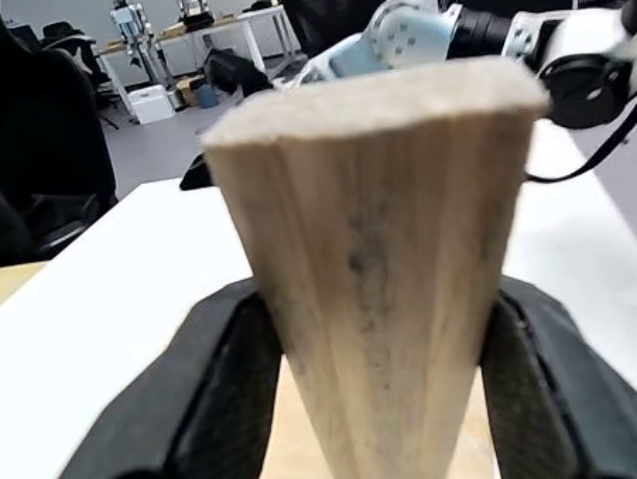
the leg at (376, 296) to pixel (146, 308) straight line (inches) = 16.6
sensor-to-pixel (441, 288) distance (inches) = 2.7
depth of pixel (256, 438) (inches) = 3.0
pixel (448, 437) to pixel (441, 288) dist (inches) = 1.9
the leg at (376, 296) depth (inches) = 2.7
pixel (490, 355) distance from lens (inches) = 3.0
